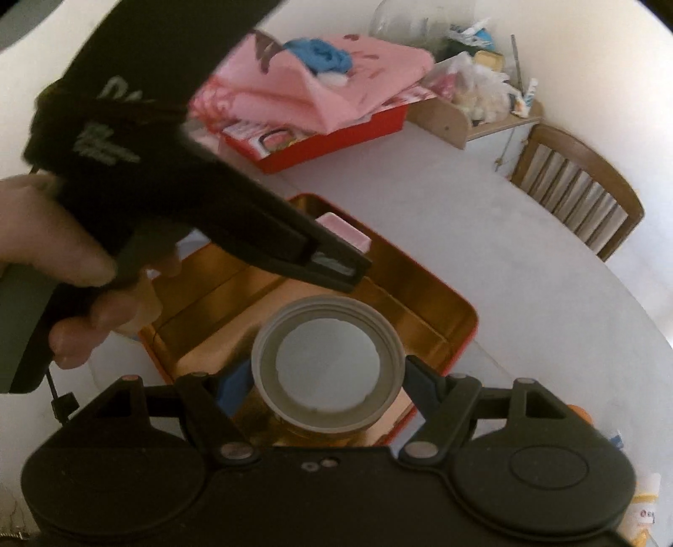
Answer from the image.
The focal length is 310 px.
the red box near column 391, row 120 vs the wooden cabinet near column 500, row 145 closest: The red box.
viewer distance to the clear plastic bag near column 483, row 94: 490 millimeters.
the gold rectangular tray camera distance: 250 millimeters.
